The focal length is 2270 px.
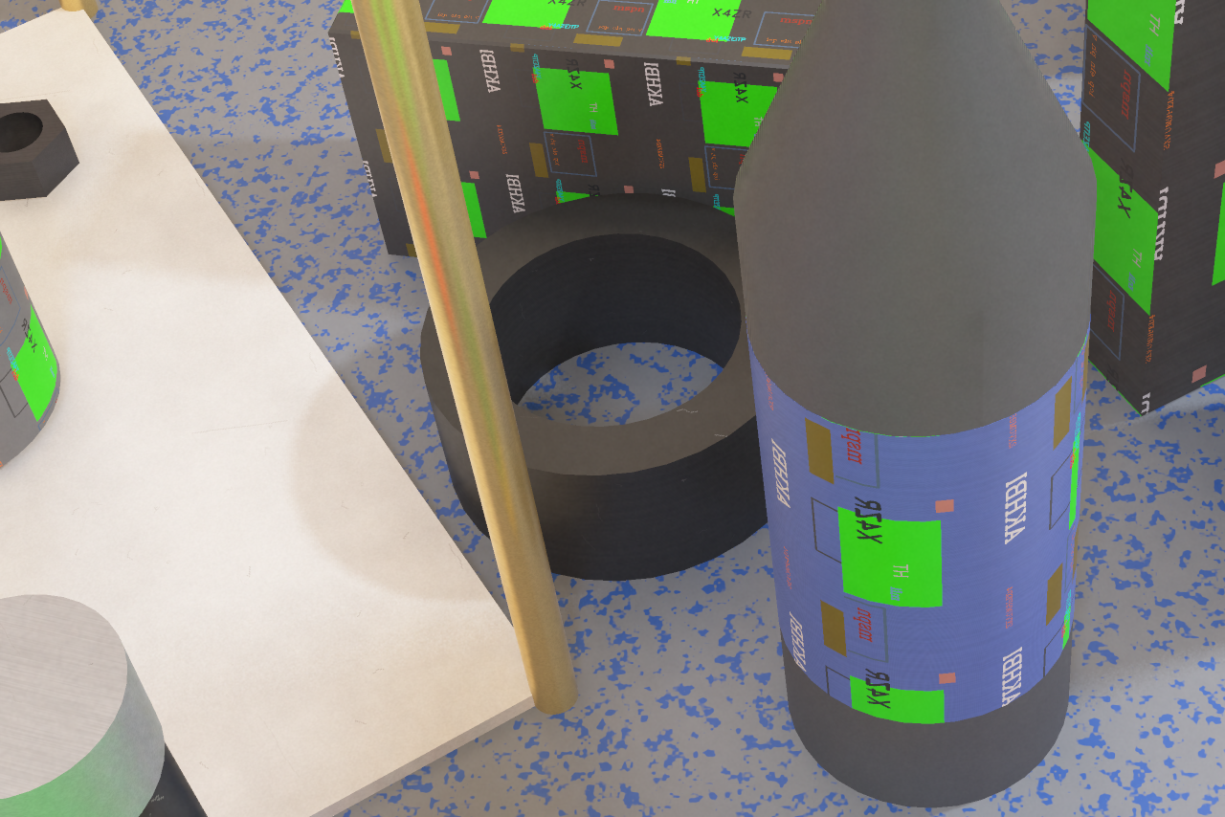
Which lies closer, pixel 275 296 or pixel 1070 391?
pixel 1070 391

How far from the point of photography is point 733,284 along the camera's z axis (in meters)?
0.658

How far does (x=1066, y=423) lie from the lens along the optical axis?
0.500 m

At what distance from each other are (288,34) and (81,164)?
0.310 ft

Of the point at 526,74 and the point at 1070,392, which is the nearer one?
the point at 1070,392

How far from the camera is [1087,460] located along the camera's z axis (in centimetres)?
66.1

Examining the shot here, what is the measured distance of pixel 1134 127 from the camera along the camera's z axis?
598 millimetres

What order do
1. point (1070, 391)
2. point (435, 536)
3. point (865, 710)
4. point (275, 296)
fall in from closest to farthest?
point (1070, 391) → point (865, 710) → point (435, 536) → point (275, 296)

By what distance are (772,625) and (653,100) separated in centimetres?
15.9

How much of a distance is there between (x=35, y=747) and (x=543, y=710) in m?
0.362

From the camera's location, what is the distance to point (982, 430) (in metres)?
0.480

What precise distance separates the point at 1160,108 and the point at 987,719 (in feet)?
0.533

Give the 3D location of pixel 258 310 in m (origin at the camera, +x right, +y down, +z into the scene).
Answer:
(-0.115, -0.032, 0.736)

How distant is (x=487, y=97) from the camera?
68.5 centimetres

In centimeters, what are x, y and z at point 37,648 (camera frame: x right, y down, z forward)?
(-7.1, 2.9, 27.8)

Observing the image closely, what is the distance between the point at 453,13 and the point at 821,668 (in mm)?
238

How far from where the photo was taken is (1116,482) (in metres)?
0.655

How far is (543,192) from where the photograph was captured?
71.1cm

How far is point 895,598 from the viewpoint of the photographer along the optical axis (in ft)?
1.721

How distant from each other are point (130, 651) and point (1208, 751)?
30.0 cm

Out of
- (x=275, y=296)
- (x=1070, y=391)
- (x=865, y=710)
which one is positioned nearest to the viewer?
(x=1070, y=391)

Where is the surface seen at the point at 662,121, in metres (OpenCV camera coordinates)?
(0.015, -0.085, 0.674)
